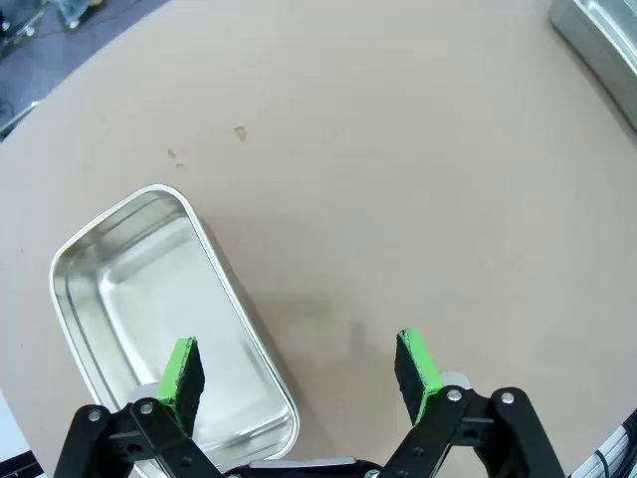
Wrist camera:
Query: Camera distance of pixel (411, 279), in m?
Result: That's 0.25m.
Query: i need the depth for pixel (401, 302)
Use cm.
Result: Somewhere near 25cm.
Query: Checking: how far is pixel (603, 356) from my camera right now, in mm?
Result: About 229mm from the camera.
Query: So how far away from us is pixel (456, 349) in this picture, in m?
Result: The camera is 0.24m from pixel (456, 349).
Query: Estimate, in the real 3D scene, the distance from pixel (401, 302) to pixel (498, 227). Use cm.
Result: My estimate is 9cm.
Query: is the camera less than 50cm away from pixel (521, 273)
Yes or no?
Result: yes
